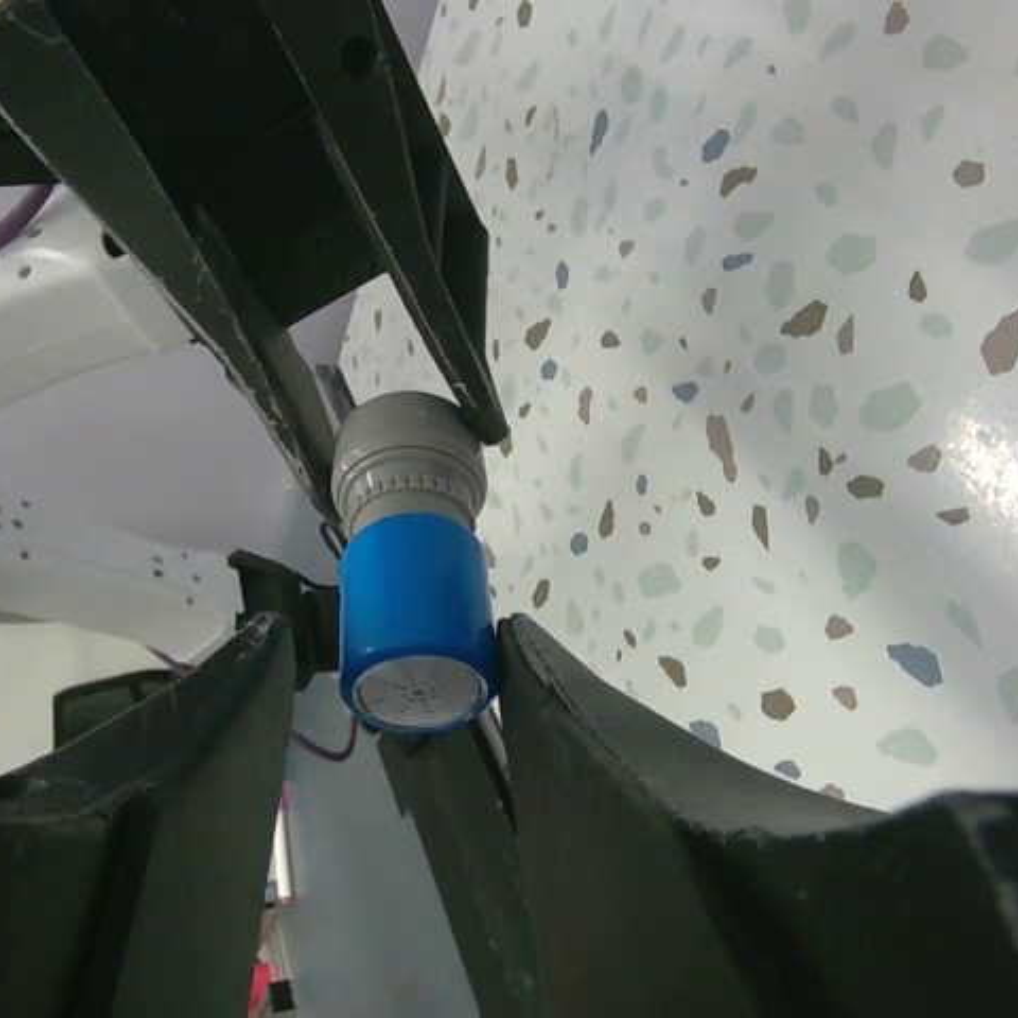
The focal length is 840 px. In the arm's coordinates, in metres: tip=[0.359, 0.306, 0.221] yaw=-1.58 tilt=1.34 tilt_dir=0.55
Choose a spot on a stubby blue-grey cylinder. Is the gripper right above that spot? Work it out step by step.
Stubby blue-grey cylinder: at (410, 482)
Spot straight below the gripper: (392, 622)
Gap right in the image ~ -0.003 m
Gap up in the image ~ 0.026 m
Image right, in the arm's axes = (cos(yaw), sin(yaw)) = (cos(-1.58), sin(-1.58)) = (-0.009, -1.000)
Image up, in the arm's axes = (-sin(yaw), cos(yaw)) = (1.000, -0.009)
Move = gap right * image right + gap up * image up = -0.003 * (-0.009, -1.000) + 0.026 * (1.000, -0.009) = (0.026, 0.003) m
New position = tip + move = (0.359, 0.306) + (0.026, 0.003) = (0.385, 0.309) m
Length of the move = sqrt(0.026**2 + 0.003**2) = 0.026 m
Lined up (within 0.02 m)? 0.026 >= 0.02, so no
